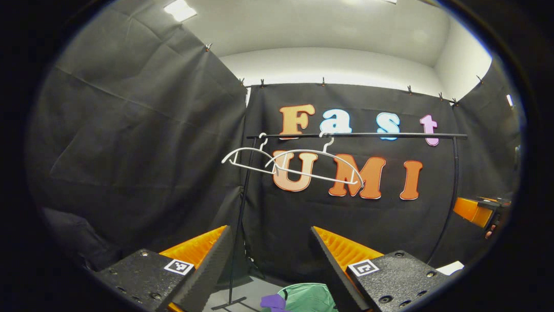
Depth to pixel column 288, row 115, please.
Looks like 123.8 centimetres.

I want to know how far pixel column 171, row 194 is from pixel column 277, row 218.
Looks like 75.4 centimetres.

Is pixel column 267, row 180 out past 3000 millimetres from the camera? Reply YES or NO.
NO

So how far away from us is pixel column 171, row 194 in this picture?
I'd estimate 66.6 centimetres.

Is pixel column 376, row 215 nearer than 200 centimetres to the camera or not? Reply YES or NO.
YES

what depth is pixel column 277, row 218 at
Its depth is about 111.5 centimetres.

